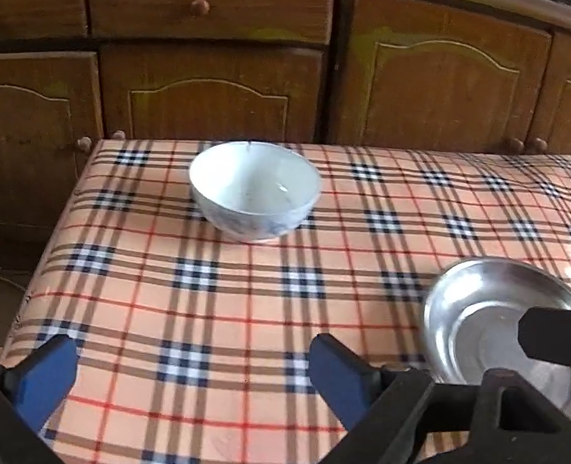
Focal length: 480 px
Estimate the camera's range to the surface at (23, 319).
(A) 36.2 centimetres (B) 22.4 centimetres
(A)
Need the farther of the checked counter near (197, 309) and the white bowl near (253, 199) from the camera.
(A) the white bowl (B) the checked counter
(A)
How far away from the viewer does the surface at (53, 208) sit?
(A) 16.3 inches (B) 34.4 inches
(B)
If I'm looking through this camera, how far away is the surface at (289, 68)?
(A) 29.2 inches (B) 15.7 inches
(A)
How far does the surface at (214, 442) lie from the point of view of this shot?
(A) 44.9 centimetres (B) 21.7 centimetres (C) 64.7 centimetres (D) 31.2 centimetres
(D)
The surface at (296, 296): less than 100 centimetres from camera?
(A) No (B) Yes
(B)
